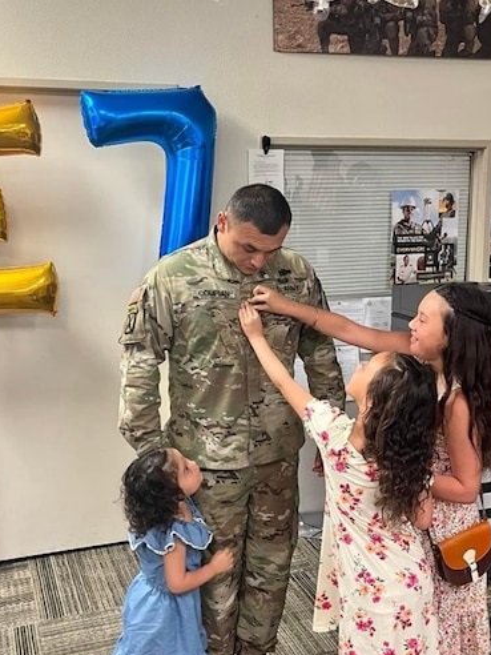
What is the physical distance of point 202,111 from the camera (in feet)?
9.04

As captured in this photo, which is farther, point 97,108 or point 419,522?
point 97,108

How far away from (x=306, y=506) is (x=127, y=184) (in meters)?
1.59

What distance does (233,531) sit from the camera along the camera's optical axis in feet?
6.73

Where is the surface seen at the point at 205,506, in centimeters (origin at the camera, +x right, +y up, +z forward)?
(-11, -48, 202)

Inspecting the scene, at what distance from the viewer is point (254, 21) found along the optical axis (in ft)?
9.64

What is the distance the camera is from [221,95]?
295 cm

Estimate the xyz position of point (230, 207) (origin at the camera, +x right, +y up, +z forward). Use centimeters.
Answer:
(-4, 30, 190)

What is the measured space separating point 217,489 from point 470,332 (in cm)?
78

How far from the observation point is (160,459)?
1.82m

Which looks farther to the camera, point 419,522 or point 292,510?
point 292,510

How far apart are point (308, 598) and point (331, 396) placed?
3.33 feet

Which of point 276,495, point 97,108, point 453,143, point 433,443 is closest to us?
point 433,443

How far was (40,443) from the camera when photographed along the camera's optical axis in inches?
118

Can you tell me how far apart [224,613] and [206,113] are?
67.4 inches

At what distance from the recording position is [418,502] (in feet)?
5.31

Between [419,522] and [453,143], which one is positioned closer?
[419,522]

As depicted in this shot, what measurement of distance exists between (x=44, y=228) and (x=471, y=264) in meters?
1.87

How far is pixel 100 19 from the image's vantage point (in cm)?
278

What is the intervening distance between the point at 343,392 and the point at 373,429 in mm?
647

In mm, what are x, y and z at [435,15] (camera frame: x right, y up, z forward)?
(793, 1299, 3137)

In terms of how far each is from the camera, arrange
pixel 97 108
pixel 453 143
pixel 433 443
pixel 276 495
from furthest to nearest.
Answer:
pixel 453 143
pixel 97 108
pixel 276 495
pixel 433 443

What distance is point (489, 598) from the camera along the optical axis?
274 cm
